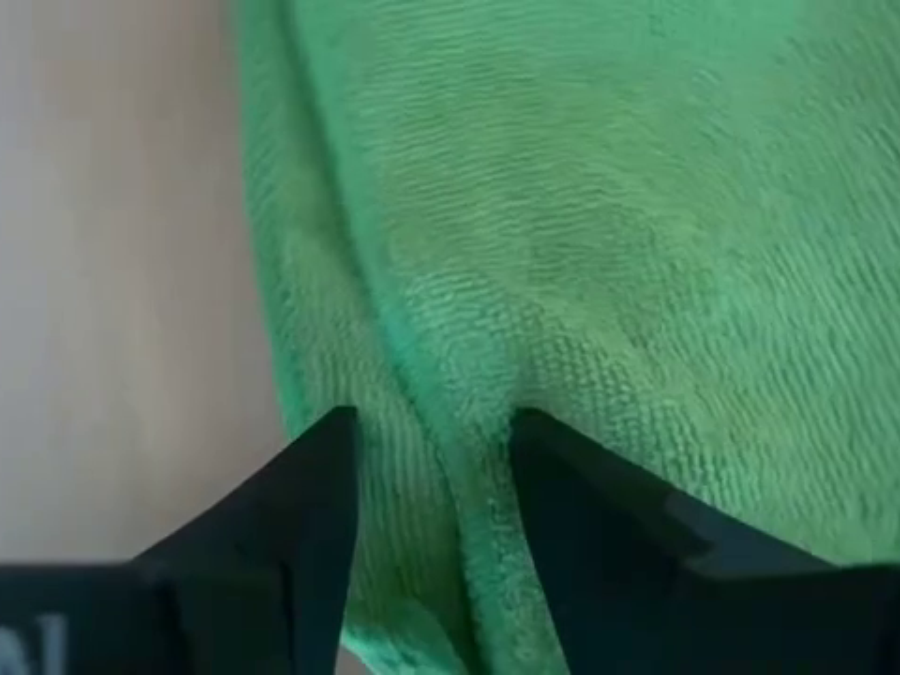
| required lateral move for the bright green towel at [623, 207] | right |
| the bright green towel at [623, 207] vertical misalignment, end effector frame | up by 3.9 cm |
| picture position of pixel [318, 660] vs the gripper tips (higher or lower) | lower |
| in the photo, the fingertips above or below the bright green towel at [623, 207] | below |
